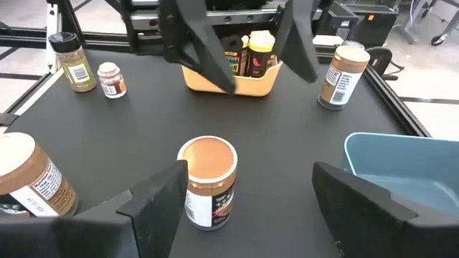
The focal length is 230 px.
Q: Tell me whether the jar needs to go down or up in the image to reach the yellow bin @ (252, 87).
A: Up
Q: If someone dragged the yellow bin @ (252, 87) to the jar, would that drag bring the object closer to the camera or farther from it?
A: Closer
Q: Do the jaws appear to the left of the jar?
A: No
